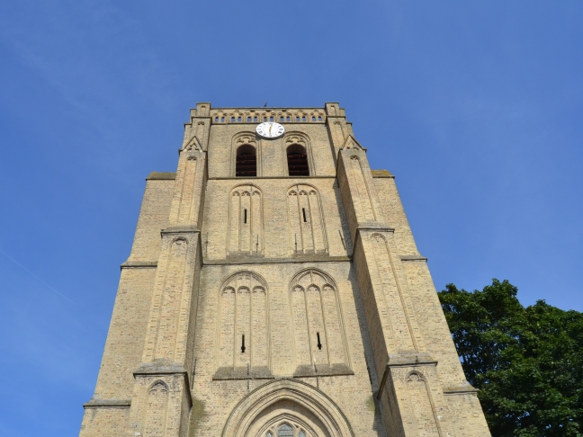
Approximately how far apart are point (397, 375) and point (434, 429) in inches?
59.1

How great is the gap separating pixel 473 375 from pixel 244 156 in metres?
13.9

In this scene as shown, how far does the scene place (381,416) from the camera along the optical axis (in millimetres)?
13368

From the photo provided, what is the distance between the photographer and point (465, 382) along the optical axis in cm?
1403

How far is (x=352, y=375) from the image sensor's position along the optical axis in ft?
47.1

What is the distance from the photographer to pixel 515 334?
19401 millimetres

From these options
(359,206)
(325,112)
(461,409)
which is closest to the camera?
(461,409)

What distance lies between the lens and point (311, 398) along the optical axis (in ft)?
45.1

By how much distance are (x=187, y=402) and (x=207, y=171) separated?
10.7 metres

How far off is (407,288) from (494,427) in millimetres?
6146

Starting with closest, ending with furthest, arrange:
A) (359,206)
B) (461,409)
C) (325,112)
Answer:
(461,409) < (359,206) < (325,112)

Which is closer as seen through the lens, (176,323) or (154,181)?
(176,323)

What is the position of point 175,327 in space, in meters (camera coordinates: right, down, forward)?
(-3.11, 2.94, 13.26)

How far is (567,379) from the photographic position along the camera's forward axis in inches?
618

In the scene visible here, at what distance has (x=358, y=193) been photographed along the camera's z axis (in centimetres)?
1850

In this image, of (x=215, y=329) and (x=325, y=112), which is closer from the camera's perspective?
(x=215, y=329)

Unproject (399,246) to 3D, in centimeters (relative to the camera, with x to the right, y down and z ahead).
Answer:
(390, 103, 1811)

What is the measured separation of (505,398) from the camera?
16417mm

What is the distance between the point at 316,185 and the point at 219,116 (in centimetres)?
784

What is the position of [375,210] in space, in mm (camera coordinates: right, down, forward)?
(2979, -273, 17666)

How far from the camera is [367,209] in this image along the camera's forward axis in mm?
17816

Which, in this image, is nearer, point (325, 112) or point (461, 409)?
point (461, 409)

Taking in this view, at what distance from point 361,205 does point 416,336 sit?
19.1ft
